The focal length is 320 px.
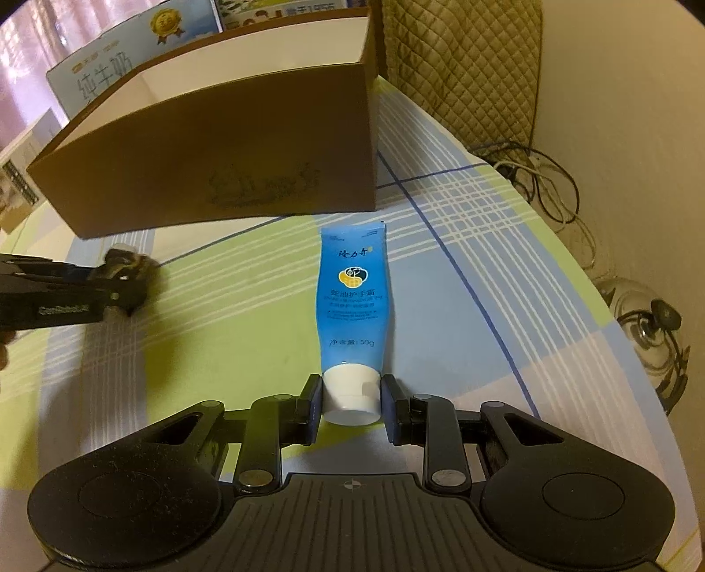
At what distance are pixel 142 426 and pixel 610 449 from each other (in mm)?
293

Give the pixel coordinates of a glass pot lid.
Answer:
(648, 325)

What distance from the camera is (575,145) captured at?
1.916 ft

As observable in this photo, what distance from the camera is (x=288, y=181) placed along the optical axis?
22.4 cm

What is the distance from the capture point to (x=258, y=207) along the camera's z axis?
0.248m

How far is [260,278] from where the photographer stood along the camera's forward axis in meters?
0.225

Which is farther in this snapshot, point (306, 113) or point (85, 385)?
point (85, 385)

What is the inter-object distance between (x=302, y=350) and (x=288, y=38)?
376 millimetres

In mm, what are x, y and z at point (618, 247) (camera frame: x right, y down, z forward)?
(617, -131, 571)

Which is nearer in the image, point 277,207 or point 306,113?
point 306,113

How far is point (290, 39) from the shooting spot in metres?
0.304

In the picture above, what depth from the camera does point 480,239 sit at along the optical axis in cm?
22.2

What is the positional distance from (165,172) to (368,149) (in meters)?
0.157

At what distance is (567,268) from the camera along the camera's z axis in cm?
20.0

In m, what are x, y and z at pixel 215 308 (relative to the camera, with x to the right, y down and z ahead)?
(-0.096, 0.004, 0.217)

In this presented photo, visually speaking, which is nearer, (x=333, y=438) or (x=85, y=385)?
(x=333, y=438)

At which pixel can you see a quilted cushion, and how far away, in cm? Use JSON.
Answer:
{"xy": [463, 66], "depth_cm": 53.0}

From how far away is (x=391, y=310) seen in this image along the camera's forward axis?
19.9 cm

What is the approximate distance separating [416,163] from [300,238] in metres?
0.129

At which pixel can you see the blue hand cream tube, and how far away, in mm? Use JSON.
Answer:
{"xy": [352, 290], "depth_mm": 181}

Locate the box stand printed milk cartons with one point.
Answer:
(131, 57)
